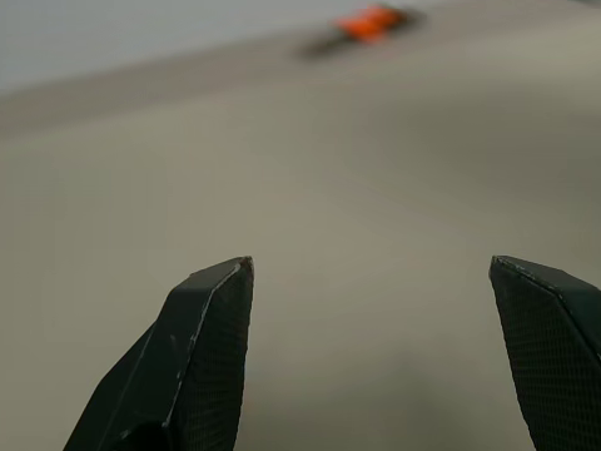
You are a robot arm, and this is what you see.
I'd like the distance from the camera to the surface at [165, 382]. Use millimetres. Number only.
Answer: 63
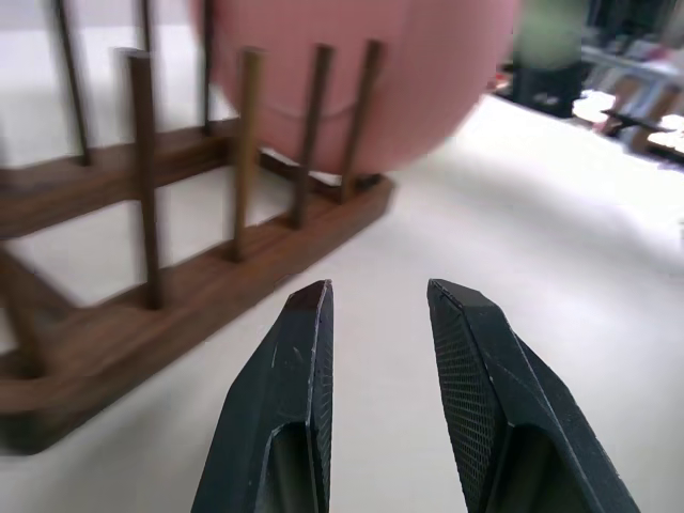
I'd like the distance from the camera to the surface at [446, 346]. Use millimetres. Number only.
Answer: 85
